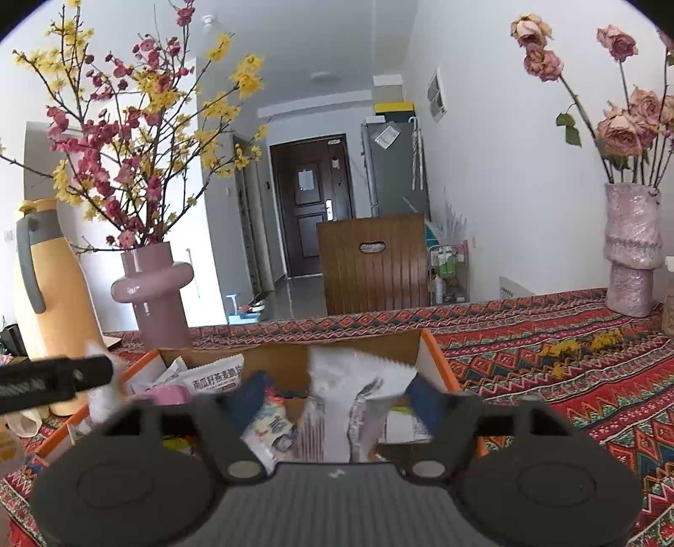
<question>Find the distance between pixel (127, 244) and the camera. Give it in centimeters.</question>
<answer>36.6cm</answer>
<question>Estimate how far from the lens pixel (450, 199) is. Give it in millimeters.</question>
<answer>2085mm</answer>
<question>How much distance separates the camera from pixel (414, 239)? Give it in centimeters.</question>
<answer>106.4cm</answer>
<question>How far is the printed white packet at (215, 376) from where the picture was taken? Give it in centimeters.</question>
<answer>26.3cm</answer>
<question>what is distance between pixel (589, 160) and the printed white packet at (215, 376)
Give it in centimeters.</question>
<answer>97.5cm</answer>
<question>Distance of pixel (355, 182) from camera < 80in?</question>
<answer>No</answer>
